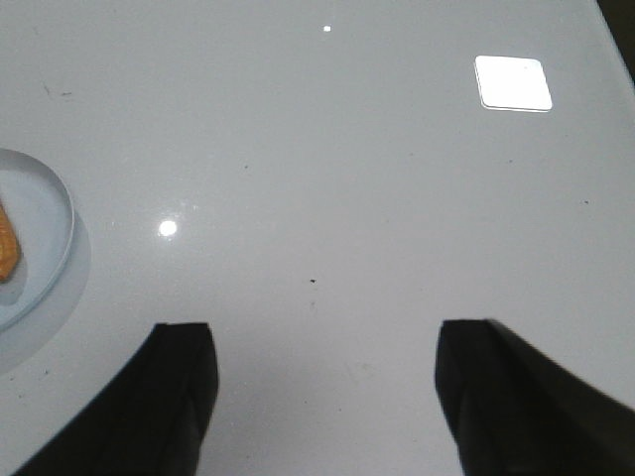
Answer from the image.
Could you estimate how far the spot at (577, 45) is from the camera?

Estimated at 58.5 centimetres.

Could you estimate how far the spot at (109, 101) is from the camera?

Estimated at 48.9 centimetres.

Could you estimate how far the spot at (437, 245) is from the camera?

Estimated at 43.0 centimetres.

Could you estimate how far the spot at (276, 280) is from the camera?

Estimated at 40.2 centimetres.

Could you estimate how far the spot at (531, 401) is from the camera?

Estimated at 8.6 centimetres.

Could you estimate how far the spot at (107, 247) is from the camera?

Estimated at 40.7 centimetres.

